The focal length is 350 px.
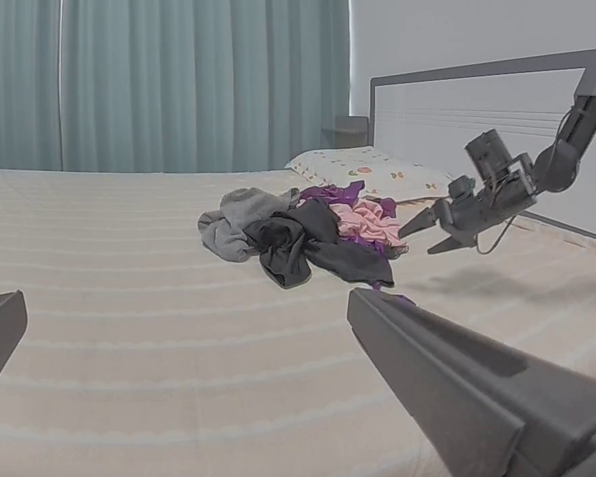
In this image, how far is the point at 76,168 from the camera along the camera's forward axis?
1.67 metres

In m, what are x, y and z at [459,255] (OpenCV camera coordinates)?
(0.363, 0.050, 0.811)

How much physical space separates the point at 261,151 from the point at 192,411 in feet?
5.69

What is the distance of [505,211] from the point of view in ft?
1.68

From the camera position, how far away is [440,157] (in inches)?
51.86

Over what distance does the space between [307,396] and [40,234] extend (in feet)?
2.30

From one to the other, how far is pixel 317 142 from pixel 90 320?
1.80 m

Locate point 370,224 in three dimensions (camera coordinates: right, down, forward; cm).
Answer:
(17.3, -2.9, 86.9)

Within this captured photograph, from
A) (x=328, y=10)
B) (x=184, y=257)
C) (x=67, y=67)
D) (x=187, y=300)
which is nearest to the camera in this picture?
(x=187, y=300)

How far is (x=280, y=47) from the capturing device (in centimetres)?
178.6

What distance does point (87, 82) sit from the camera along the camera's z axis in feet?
4.96

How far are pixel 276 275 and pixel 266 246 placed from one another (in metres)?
0.10

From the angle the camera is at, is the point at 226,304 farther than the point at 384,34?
No

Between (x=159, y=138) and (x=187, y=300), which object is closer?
(x=187, y=300)

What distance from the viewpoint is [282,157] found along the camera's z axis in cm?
203.9

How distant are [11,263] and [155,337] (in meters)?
0.37

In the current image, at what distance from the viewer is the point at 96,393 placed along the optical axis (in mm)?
359

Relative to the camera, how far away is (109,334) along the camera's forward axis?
0.46 metres

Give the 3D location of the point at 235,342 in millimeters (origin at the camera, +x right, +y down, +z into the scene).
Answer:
(-81, 147, 500)

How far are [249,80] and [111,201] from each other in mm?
1140

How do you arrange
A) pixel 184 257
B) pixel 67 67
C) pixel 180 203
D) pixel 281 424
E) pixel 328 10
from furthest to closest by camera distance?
1. pixel 328 10
2. pixel 67 67
3. pixel 180 203
4. pixel 184 257
5. pixel 281 424

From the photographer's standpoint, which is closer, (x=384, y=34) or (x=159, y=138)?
(x=384, y=34)

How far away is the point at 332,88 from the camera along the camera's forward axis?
198.8 centimetres
